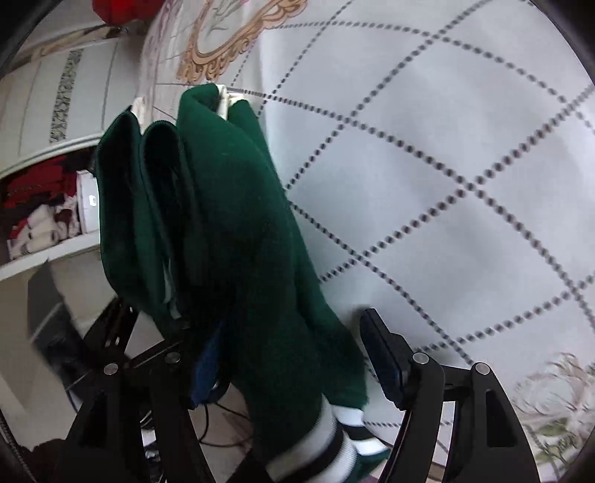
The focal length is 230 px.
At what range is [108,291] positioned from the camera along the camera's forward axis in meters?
0.250

